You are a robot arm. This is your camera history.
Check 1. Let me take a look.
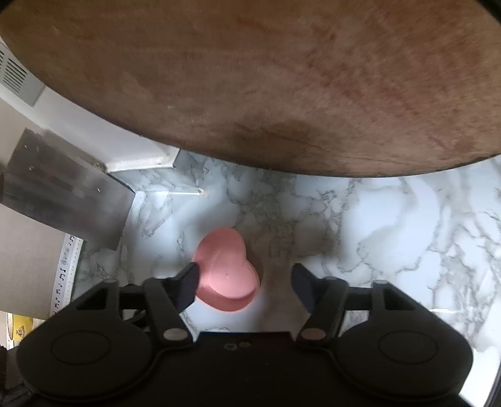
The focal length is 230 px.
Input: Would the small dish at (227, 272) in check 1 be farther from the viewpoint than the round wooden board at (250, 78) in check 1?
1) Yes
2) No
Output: 1)
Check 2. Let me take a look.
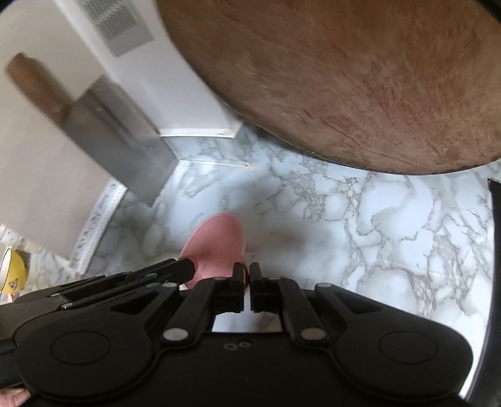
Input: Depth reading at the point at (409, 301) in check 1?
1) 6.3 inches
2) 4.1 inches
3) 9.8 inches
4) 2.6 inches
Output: 4)
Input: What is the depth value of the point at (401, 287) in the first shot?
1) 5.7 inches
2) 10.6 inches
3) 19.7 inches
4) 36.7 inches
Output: 1)
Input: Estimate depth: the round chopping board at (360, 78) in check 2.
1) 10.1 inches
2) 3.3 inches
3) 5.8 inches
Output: 3)
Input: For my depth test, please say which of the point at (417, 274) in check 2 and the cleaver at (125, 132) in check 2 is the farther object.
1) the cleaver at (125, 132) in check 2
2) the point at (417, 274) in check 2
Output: 1)
